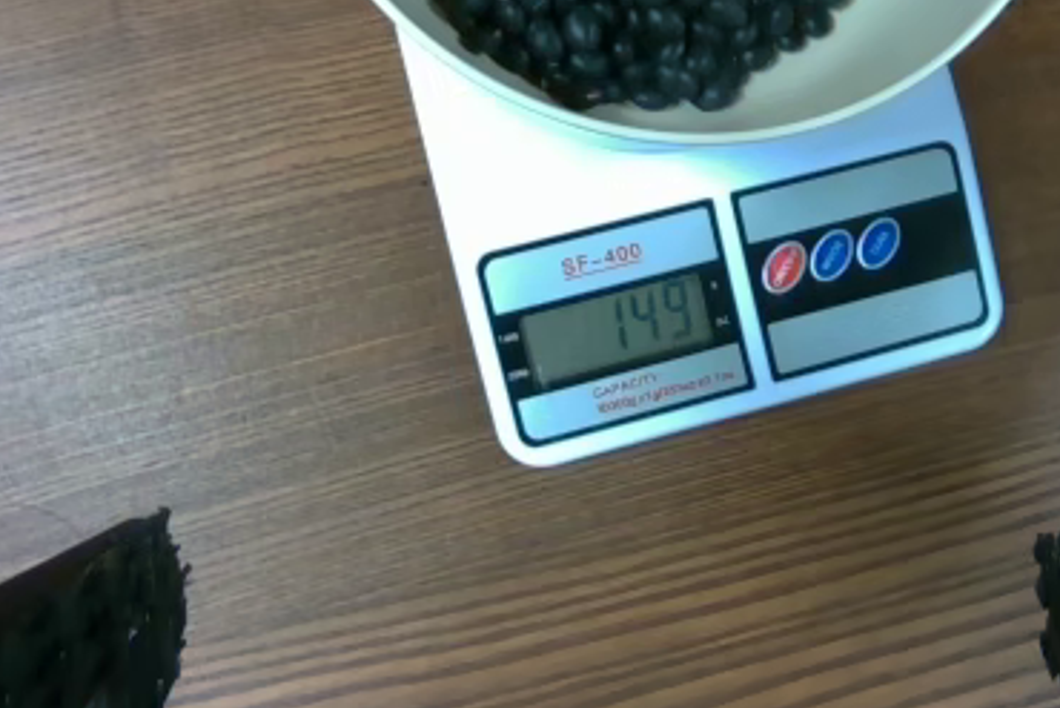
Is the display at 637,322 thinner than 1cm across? no
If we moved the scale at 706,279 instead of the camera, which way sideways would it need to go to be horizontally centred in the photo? left
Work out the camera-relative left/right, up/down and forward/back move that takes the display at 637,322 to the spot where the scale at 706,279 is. right: 1.9cm, then up: 1.2cm, then forward: 0.2cm
